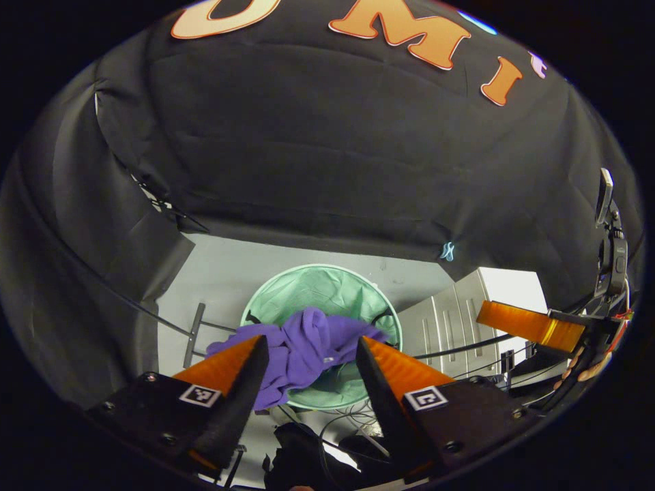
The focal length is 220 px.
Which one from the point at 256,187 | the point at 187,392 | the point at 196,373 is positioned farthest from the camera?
the point at 256,187

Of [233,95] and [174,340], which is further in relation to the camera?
[174,340]

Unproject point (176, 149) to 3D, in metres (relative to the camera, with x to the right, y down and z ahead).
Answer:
(-0.419, -0.310, 0.447)

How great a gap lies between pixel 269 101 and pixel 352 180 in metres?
0.35

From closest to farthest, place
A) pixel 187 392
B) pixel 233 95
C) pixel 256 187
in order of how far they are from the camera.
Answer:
pixel 187 392 < pixel 233 95 < pixel 256 187

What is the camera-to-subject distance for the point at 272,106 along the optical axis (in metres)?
0.39

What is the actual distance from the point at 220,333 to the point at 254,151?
689mm

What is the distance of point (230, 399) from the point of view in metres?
0.06

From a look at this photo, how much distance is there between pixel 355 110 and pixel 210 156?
40.1 centimetres

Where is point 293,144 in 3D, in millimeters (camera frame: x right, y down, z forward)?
(-83, -291, 493)

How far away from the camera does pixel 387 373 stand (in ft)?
0.30

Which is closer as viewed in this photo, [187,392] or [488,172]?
[187,392]

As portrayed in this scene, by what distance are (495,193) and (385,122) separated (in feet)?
2.06

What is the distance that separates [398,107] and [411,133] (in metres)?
0.10

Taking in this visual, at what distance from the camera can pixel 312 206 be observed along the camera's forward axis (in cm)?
71.1

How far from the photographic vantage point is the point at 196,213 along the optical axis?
65.9 cm

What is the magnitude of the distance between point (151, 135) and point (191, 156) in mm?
162

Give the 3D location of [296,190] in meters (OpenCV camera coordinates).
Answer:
(-0.093, -0.190, 0.640)

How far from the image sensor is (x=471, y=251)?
1.04 metres

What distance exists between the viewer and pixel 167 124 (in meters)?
0.37

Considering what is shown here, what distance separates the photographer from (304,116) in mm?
424

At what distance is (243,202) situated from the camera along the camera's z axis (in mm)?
650
